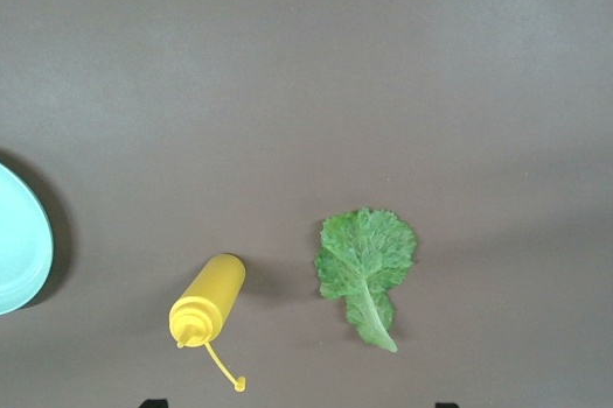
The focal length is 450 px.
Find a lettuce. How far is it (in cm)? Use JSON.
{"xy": [363, 260], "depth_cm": 51.3}
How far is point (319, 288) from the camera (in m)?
0.54
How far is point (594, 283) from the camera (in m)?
0.55
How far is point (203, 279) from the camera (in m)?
0.44
